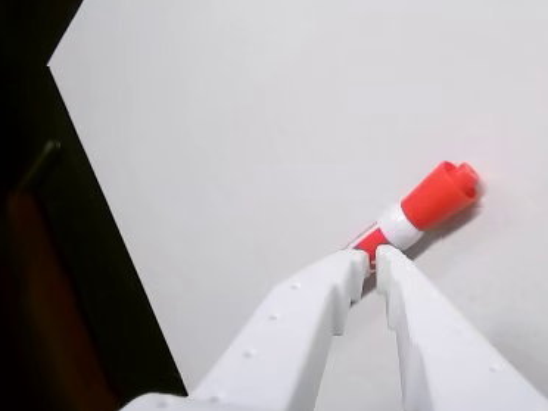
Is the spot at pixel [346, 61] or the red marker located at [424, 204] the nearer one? The red marker located at [424, 204], it seems.
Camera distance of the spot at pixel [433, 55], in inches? Approximately 8.3in.
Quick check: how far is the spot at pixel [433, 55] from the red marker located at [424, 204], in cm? Estimated: 6.9cm.
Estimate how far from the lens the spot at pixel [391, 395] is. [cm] Looks like 21.3cm.
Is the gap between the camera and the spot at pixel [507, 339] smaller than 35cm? Yes.
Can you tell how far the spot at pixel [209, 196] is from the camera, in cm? It's about 29.1cm away.
